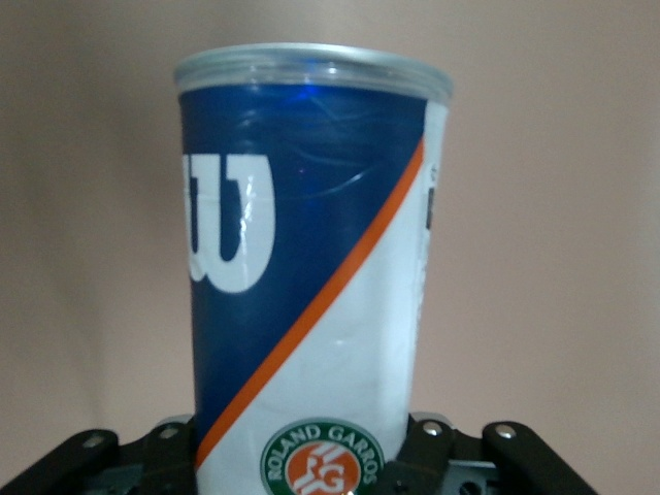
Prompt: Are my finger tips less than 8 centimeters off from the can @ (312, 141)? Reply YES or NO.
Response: NO

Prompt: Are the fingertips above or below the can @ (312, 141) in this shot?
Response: below

